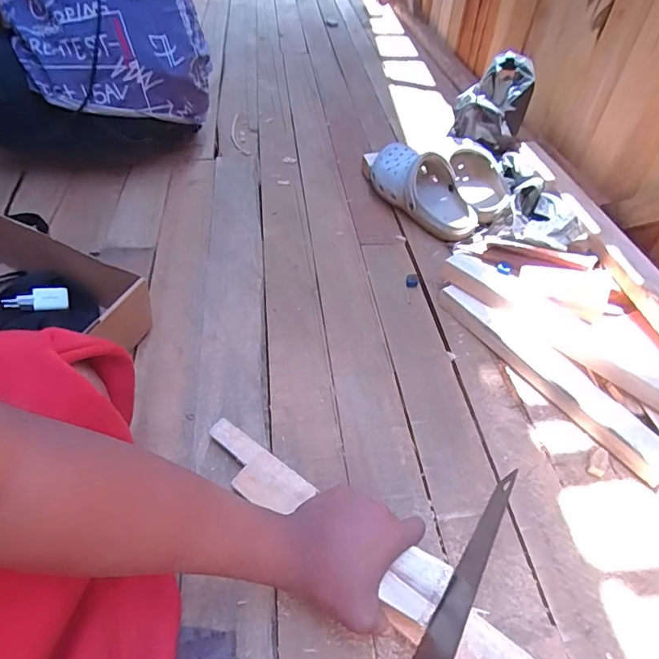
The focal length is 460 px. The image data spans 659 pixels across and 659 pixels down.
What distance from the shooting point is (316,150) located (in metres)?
1.09

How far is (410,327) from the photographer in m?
0.70

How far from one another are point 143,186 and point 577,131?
90.2 centimetres

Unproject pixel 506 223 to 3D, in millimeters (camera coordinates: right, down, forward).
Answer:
(311, -186, 813)

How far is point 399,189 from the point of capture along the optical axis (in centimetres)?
89.1

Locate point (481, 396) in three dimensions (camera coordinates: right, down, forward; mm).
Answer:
(205, 91, 622)

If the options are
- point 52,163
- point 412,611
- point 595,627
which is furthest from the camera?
point 52,163

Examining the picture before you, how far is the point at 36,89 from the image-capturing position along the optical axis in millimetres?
789

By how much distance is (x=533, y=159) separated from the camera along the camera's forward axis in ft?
3.17

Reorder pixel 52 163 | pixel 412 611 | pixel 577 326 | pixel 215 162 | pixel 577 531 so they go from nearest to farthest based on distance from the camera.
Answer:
1. pixel 412 611
2. pixel 577 531
3. pixel 577 326
4. pixel 52 163
5. pixel 215 162

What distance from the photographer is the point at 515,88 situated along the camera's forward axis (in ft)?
3.12

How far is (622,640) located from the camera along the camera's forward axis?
42.9cm

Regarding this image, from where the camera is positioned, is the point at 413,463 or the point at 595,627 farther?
the point at 413,463

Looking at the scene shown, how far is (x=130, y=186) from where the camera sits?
927mm

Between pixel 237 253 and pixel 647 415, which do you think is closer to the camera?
pixel 647 415

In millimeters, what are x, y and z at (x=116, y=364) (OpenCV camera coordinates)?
(-197, 33, 424)

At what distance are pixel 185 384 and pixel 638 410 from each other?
1.958 feet

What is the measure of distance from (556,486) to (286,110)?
1.14 m

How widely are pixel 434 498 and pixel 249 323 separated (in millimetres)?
354

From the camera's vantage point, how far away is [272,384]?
625mm

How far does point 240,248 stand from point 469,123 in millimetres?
575

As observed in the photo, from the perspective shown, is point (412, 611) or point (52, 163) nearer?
point (412, 611)

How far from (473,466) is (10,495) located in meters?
0.47
